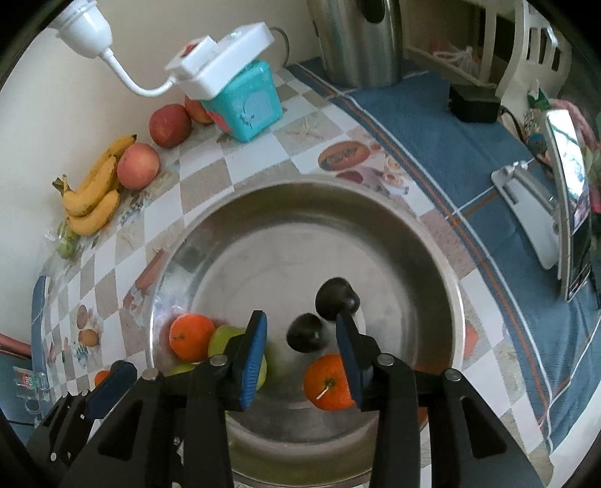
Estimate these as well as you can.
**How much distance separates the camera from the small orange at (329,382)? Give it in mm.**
The depth is 117 mm.

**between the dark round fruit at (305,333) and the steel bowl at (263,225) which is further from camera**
Looks like the steel bowl.

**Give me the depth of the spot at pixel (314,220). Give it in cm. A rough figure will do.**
Depth: 18 cm.

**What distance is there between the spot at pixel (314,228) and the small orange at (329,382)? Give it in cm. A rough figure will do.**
Roughly 11 cm in a straight line.

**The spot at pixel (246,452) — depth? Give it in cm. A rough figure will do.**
Estimated at 12 cm.

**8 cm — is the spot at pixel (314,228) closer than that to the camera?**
no

